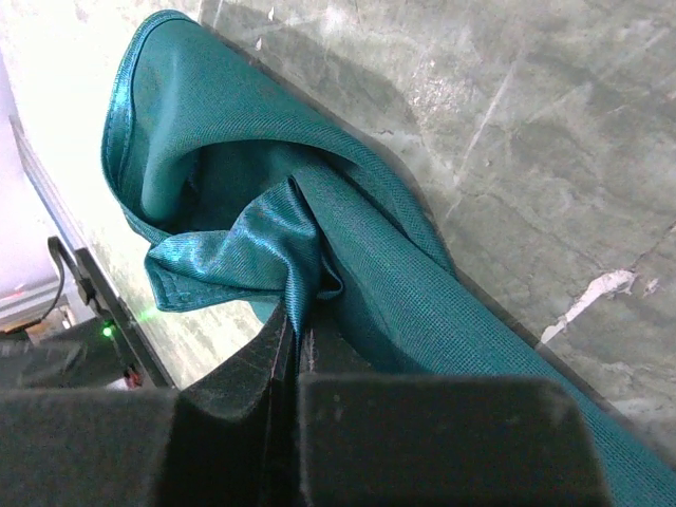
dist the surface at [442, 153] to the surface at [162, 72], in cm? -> 8.8 cm
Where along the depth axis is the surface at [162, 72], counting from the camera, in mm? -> 133 mm
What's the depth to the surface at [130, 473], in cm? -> 3.0 cm
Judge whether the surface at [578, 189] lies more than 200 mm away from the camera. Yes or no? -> no
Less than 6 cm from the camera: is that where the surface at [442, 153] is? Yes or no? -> no
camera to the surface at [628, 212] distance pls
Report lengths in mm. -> 76 mm
